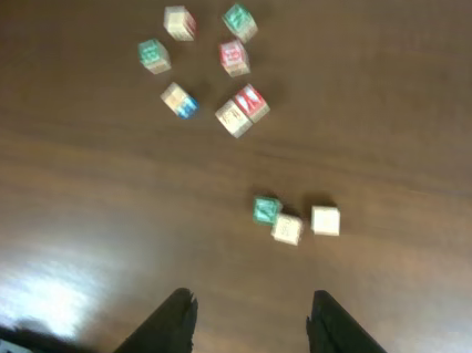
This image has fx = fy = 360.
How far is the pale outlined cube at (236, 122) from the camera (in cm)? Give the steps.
True span ~ 4.6 cm
Edge pixels: (221, 107), (245, 131)
Apparent span = sqrt((245 - 221)**2 + (131 - 107)**2) = 34 px
Distance = focal length * true span / apparent span = 360 * 4.6 / 34 = 48.7 cm
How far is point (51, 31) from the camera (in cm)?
61.0
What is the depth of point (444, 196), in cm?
43.2
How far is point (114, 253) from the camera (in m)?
0.535
